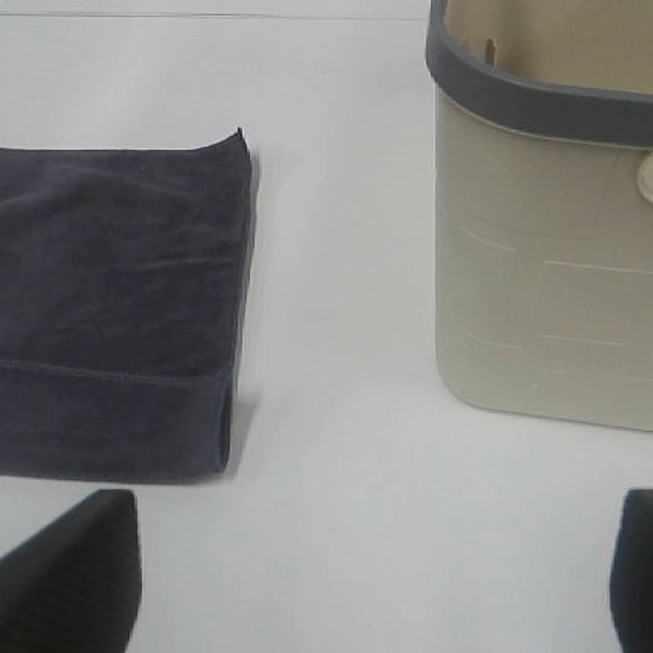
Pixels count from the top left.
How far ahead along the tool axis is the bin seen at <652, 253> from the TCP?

about 0.186 m

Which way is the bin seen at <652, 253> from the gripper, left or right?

right

